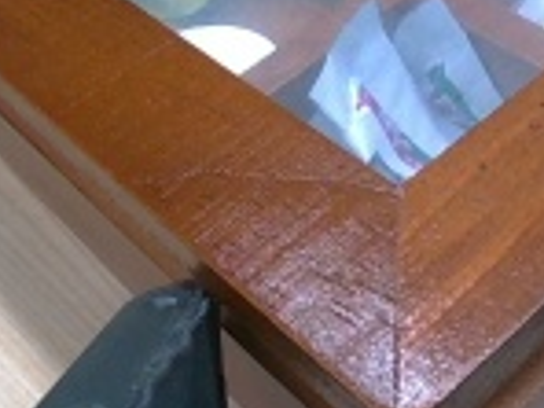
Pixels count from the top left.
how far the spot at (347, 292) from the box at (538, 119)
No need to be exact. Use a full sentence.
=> The spot at (347, 292) and the box at (538, 119) are 3 cm apart.
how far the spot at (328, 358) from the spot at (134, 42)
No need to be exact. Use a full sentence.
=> The spot at (328, 358) and the spot at (134, 42) are 6 cm apart.
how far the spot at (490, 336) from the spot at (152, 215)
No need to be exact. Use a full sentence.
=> The spot at (490, 336) and the spot at (152, 215) are 4 cm apart.
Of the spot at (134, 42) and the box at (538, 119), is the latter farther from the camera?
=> no
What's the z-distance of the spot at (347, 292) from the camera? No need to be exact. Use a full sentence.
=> Seen from the camera, the spot at (347, 292) lies at a depth of 8 cm.
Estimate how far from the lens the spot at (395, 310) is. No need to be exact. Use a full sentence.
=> The spot at (395, 310) is at a depth of 8 cm.
